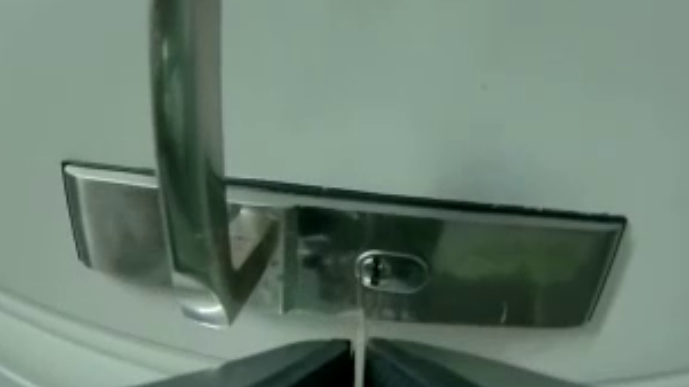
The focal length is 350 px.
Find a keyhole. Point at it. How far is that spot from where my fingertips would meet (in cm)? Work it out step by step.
Where the fingertips would meet: pixel (339, 333), depth ≈ 10.7 cm
Keyhole: pixel (390, 271), depth ≈ 16.9 cm
Ahead = object depth - fingertip depth = 16.9 - 10.7 = 6.2 cm
Right of the fingertips ≈ 2.2 cm
Down from the fingertips ≈ -0.2 cm
Straight-line distance = sqrt(ahead^2 + right^2 + down^2) = sqrt(6.2^2 + 2.2^2 + (-0.2)^2) = 6.6 cm
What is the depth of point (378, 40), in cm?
14.9
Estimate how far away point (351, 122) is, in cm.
16.0
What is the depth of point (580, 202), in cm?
16.3
